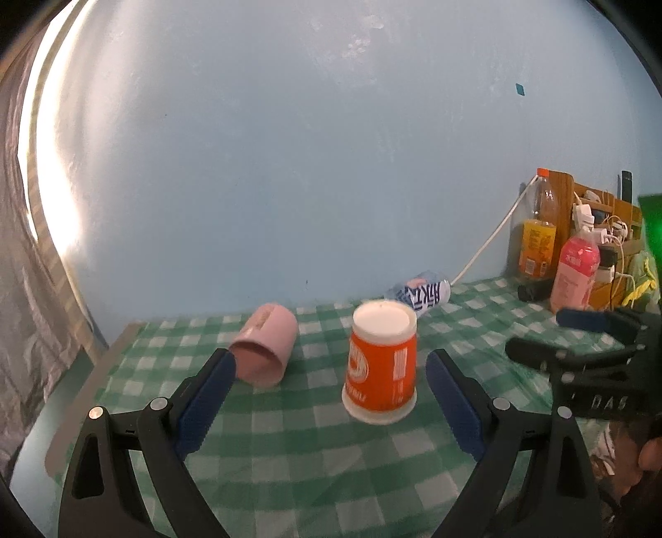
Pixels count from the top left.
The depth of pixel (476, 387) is 76 mm.
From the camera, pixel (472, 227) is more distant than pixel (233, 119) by 130 mm.
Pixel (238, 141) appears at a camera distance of 347 mm.
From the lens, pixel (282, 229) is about 416 mm away.
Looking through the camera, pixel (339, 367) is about 323 mm away.
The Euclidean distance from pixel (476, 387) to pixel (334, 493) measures 178 mm.
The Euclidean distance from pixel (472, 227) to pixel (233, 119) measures 492 mm.
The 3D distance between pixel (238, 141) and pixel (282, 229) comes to 168 mm.
